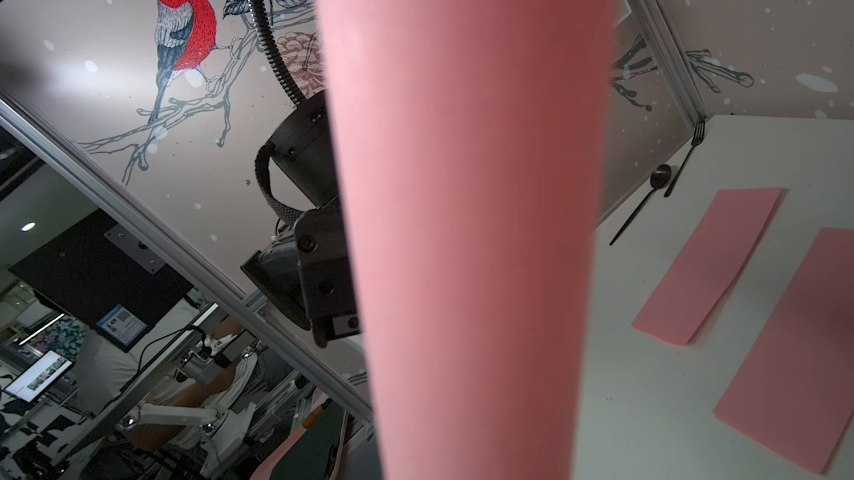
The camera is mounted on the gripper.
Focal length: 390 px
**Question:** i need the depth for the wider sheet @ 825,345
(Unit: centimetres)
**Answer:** Approximately 43.6 cm.

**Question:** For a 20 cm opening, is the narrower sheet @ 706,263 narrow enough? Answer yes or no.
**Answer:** yes

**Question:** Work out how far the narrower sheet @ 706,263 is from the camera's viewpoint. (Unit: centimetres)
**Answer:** 61.3 cm from the camera.

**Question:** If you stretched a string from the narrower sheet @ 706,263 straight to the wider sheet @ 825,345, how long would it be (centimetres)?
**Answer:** About 19.0 cm.

